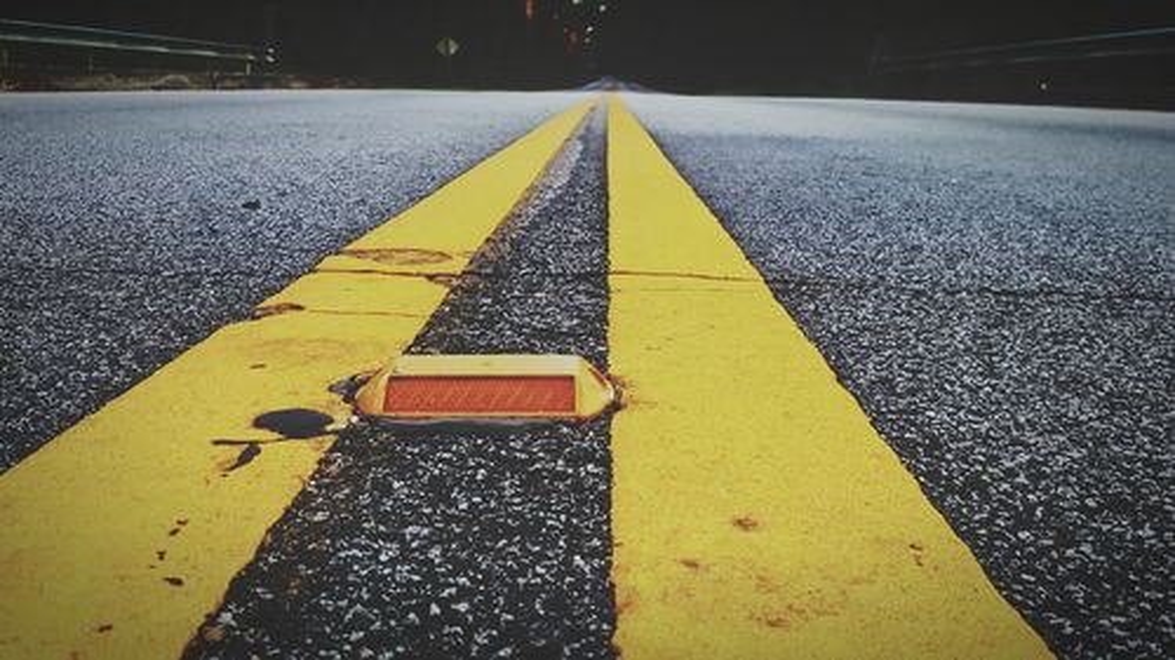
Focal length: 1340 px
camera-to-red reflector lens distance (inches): 23.4
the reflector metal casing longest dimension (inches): 4.5
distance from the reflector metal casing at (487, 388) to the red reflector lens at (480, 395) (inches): 0.2
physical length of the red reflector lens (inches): 3.3
